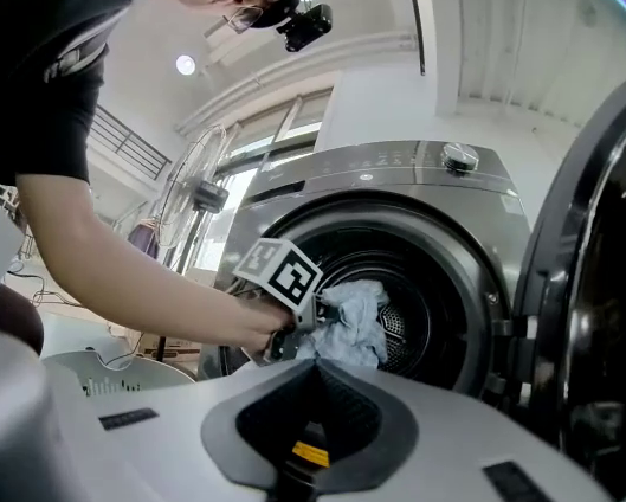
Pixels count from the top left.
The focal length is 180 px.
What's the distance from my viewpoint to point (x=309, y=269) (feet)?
0.7
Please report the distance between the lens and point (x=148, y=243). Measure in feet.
8.1
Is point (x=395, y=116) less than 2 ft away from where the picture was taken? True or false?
False
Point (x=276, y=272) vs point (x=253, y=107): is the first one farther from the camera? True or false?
False
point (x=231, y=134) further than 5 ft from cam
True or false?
True
